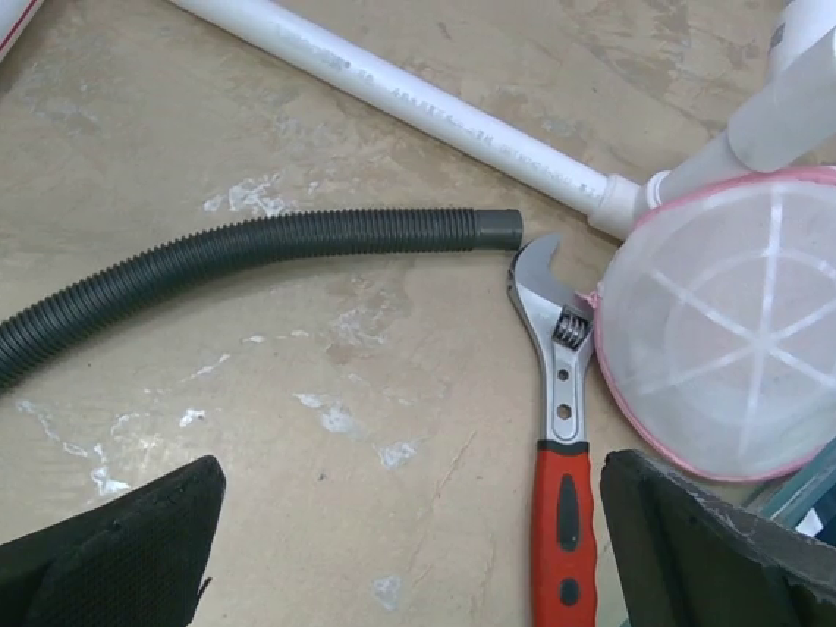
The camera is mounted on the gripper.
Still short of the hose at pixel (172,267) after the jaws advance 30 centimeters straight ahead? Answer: No
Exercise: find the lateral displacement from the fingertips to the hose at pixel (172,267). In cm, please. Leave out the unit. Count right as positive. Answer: -12.9
